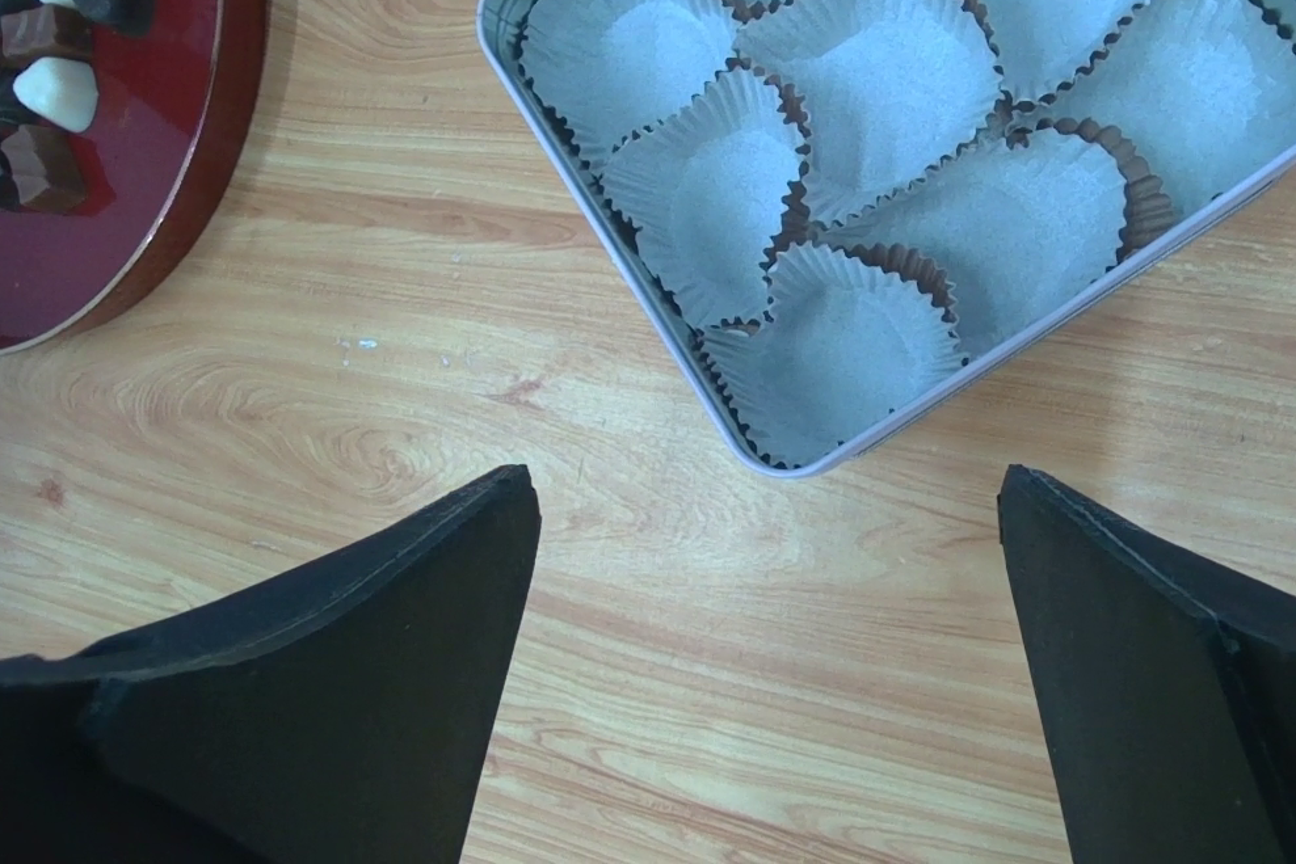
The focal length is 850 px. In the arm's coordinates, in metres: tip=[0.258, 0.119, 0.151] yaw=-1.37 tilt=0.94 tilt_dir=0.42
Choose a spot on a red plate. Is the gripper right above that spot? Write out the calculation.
Red plate: at (47, 275)
Going straight down, the gripper lands at: (858, 458)
Offset right in the picture ~ -0.395 m
Offset up in the picture ~ 0.079 m
Picture right, in the arm's axes = (cos(yaw), sin(yaw)) = (cos(-1.37), sin(-1.37)) = (0.199, -0.980)
Picture up, in the arm's axes = (-sin(yaw), cos(yaw)) = (0.980, 0.199)
Move = offset right * picture right + offset up * picture up = -0.395 * (0.199, -0.980) + 0.079 * (0.980, 0.199) = (-0.001, 0.403) m
Goal = tip + move = (0.258, 0.119) + (-0.001, 0.403) = (0.257, 0.522) m
Distance to move = sqrt((-0.001)**2 + 0.403**2) = 0.403 m
Lined up (within 0.02 m)? 0.403 >= 0.02, so no
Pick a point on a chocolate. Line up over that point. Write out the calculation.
Chocolate: at (47, 33)
Going straight down, the gripper lands at: (858, 458)
Offset right in the picture ~ -0.365 m
Offset up in the picture ~ 0.182 m
Picture right, in the arm's axes = (cos(yaw), sin(yaw)) = (cos(-1.37), sin(-1.37)) = (0.199, -0.980)
Picture up, in the arm's axes = (-sin(yaw), cos(yaw)) = (0.980, 0.199)
Move = offset right * picture right + offset up * picture up = -0.365 * (0.199, -0.980) + 0.182 * (0.980, 0.199) = (0.106, 0.394) m
Goal = tip + move = (0.258, 0.119) + (0.106, 0.394) = (0.364, 0.513) m
Distance to move = sqrt(0.106**2 + 0.394**2) = 0.408 m
Lined up to begin with (within 0.02 m)? 0.408 >= 0.02, so no
